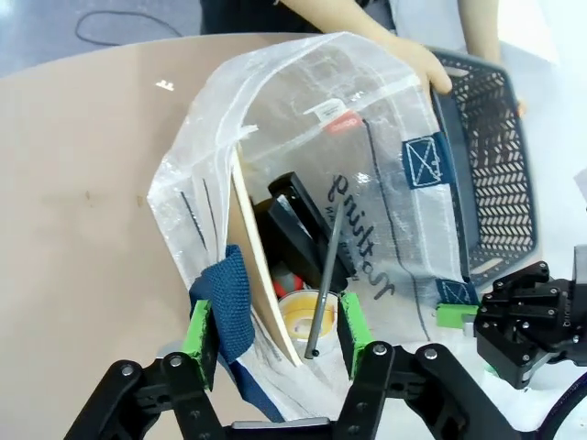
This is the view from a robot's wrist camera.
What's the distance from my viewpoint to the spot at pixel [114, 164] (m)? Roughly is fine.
about 0.32 m
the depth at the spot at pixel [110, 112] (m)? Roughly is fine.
about 0.32 m
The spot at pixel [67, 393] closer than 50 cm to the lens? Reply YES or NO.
YES
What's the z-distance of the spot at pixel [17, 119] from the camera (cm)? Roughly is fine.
about 27 cm
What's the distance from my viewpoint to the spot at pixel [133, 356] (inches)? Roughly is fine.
about 13 in
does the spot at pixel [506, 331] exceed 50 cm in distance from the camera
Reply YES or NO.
NO
